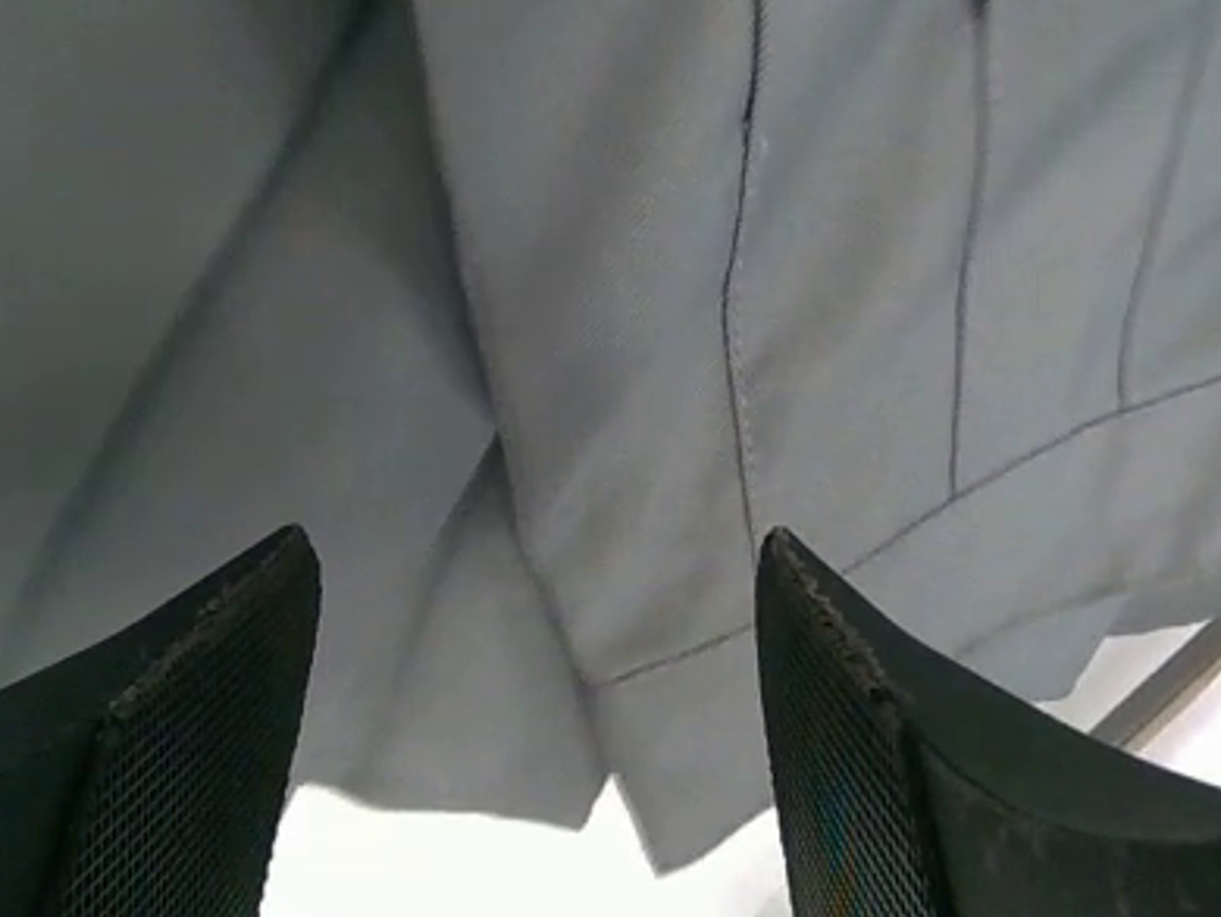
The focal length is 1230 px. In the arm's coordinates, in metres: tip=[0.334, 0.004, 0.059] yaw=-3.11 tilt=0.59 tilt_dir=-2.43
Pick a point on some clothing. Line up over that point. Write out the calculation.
Clothing: pixel (540, 123)
Where the gripper would land: (425, 414)
Error right in the image ≈ 0.012 m
Error up in the image ≈ 0.044 m
Image right, in the arm's axes = (cos(yaw), sin(yaw)) = (cos(-3.11), sin(-3.11)) = (-1.000, -0.032)
Image up, in the arm's axes = (-sin(yaw), cos(yaw)) = (0.032, -1.000)
Move = error right * image right + error up * image up = 0.012 * (-1.000, -0.032) + 0.044 * (0.032, -1.000) = (-0.011, -0.044) m
Goal = tip + move = (0.334, 0.004) + (-0.011, -0.044) = (0.323, -0.040) m
Distance to move = sqrt((-0.011)^2 + (-0.044)^2) = 0.045 m
Lined up before moving (within 0.02 m)? 0.045 >= 0.02, so no
